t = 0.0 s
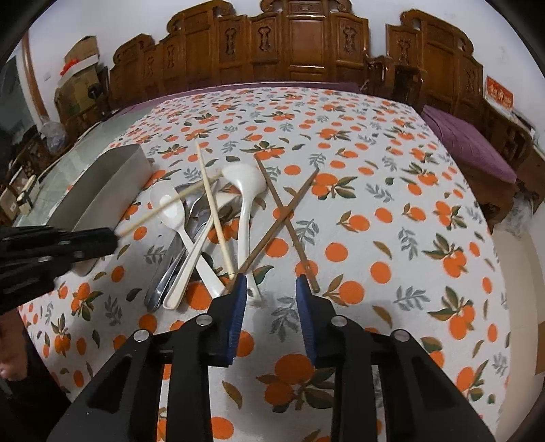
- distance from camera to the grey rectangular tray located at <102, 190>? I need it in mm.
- About 195 mm from the camera.
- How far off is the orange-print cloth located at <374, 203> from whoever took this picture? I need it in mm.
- Around 216 mm.
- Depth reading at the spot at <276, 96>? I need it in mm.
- That's 465 mm.
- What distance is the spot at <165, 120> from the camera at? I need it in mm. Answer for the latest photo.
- It's 455 mm away.
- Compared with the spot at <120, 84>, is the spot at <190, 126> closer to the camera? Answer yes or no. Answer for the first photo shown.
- Yes.
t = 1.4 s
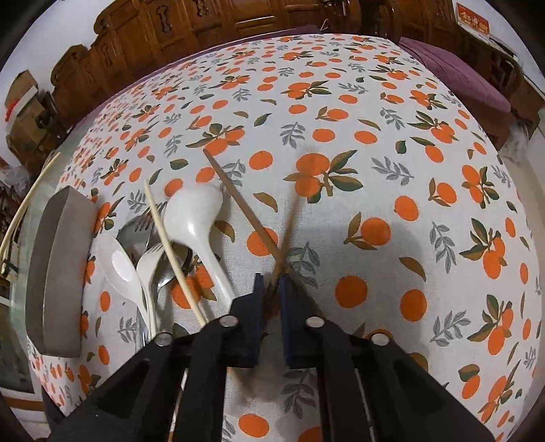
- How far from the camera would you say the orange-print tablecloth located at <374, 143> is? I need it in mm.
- It's about 161 mm away.
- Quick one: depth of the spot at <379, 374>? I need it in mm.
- Roughly 49 mm.
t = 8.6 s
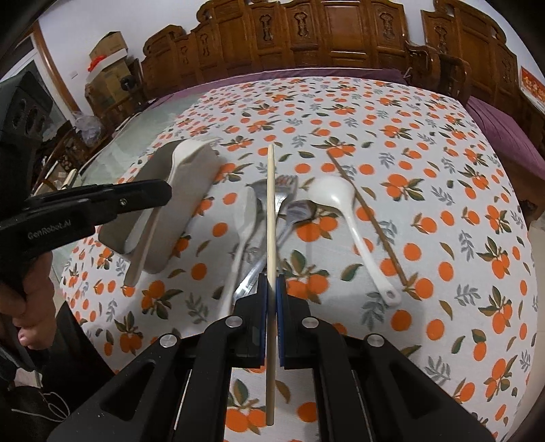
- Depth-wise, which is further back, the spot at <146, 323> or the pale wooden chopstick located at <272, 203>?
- The spot at <146, 323> is further away.
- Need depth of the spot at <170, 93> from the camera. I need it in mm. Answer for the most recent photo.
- About 1383 mm from the camera.
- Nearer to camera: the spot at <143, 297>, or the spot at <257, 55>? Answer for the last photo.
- Closer: the spot at <143, 297>
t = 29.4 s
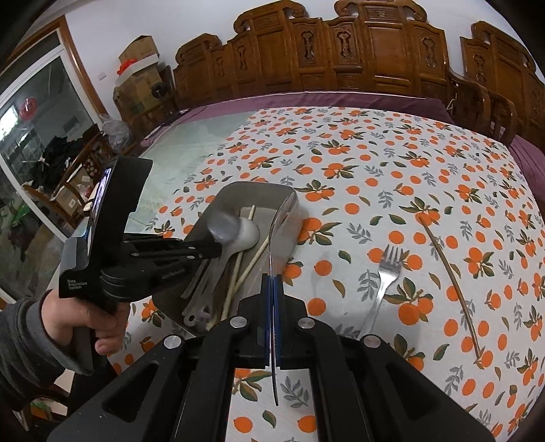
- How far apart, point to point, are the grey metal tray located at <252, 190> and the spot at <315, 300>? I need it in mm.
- Close to 178 mm.
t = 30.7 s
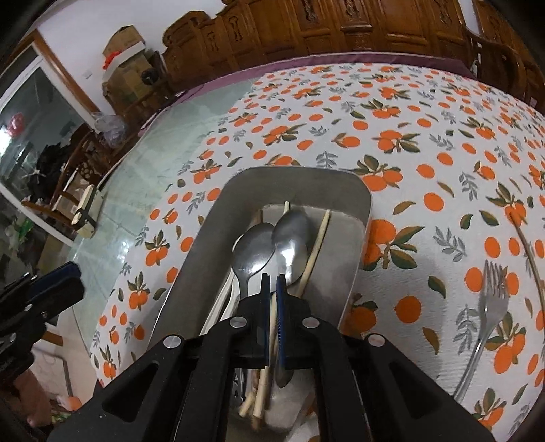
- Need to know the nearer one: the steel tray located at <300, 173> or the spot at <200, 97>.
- The steel tray located at <300, 173> sits closer.
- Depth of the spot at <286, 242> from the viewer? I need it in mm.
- Roughly 155 mm from the viewpoint.
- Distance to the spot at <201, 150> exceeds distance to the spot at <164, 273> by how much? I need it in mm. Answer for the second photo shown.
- Roughly 60 mm farther from the camera.
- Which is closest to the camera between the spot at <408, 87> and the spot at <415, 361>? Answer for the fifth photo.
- The spot at <415, 361> is closer.
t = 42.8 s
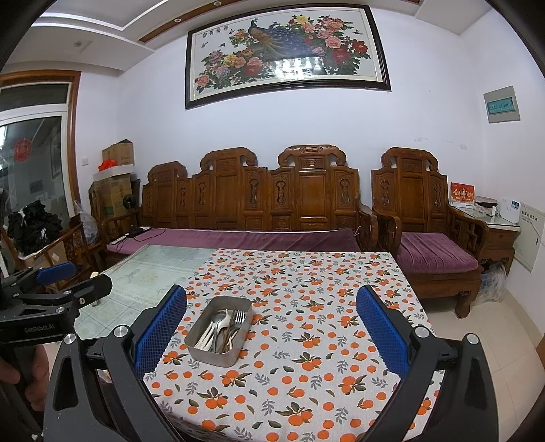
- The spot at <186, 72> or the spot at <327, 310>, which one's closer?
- the spot at <327, 310>
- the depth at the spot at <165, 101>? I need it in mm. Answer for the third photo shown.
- Looks like 1243 mm.
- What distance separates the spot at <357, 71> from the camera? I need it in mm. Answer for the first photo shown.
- I'd estimate 838 mm.
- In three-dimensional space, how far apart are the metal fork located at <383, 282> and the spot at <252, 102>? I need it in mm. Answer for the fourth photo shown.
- Estimated: 1243 mm.
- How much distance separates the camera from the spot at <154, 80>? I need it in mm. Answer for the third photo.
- Estimated at 1326 mm.
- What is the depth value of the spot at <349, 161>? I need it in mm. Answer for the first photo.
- I'd say 266 mm.
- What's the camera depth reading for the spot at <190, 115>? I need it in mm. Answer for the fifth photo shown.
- Roughly 527 mm.
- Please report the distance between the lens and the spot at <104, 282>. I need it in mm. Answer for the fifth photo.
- 295 mm from the camera.
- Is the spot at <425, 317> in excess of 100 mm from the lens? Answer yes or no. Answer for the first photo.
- Yes.
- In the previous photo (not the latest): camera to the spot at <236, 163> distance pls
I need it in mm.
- It's roughly 286 mm from the lens.
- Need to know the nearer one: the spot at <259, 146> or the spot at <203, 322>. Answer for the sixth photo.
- Looks like the spot at <203, 322>.
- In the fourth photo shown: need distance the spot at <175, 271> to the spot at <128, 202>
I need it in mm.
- Roughly 66 mm.
